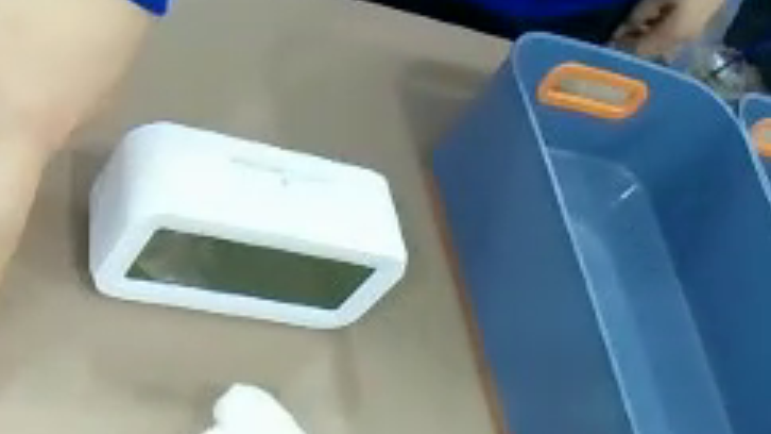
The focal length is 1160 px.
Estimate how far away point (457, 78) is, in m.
0.709
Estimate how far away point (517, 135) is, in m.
0.589
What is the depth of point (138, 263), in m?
0.469
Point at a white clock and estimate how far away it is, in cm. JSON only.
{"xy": [205, 224], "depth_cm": 45.6}
